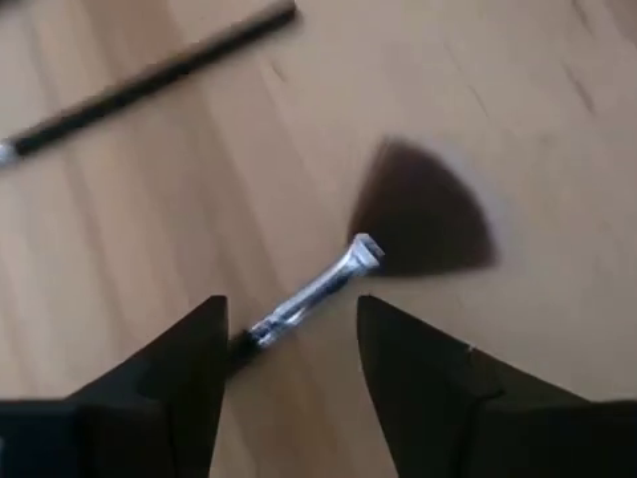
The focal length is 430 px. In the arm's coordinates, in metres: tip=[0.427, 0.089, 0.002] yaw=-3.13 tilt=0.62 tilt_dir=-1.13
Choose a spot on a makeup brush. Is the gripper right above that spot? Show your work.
Makeup brush: at (418, 226)
Where the gripper would land: (299, 318)
Gap right in the picture ~ 0.032 m
Gap up in the picture ~ 0.024 m
Picture right, in the arm's axes = (cos(yaw), sin(yaw)) = (cos(-3.13), sin(-3.13)) = (-1.000, -0.012)
Picture up, in the arm's axes = (-sin(yaw), cos(yaw)) = (0.012, -1.000)
Move = gap right * picture right + gap up * picture up = 0.032 * (-1.000, -0.012) + 0.024 * (0.012, -1.000) = (-0.032, -0.024) m
Target = tip + move = (0.427, 0.089) + (-0.032, -0.024) = (0.395, 0.065) m
Distance to move = sqrt((-0.032)**2 + (-0.024)**2) = 0.040 m
Lined up (within 0.02 m)? 0.040 >= 0.02, so no
